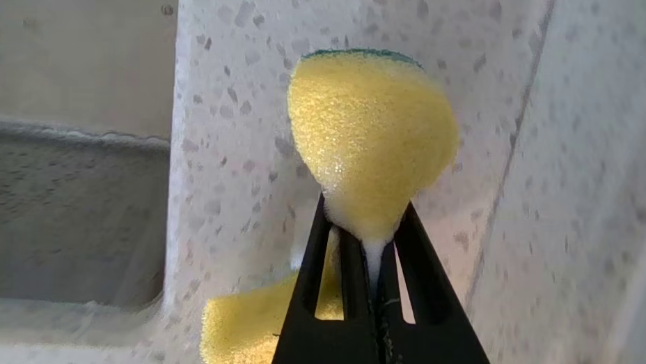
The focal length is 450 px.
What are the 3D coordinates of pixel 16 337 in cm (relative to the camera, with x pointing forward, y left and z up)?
(13.4, 9.5, -4.8)

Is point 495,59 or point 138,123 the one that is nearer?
point 495,59

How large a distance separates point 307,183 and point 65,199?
0.162m

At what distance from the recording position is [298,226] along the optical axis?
5.30 inches

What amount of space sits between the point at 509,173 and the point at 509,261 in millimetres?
27

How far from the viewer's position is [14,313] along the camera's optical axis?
0.140m

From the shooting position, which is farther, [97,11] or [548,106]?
[97,11]

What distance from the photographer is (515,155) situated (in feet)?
0.445

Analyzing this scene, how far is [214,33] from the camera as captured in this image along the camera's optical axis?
11.8cm

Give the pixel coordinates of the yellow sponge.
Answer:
[370, 133]

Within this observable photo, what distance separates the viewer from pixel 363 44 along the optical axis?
4.86 inches

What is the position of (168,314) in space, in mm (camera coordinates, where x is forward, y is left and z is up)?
(138, 49, -42)

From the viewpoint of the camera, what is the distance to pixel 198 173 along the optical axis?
127mm

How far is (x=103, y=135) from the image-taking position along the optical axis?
1.029ft

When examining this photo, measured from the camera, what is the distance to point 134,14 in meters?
0.301

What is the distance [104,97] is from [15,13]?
7.0cm
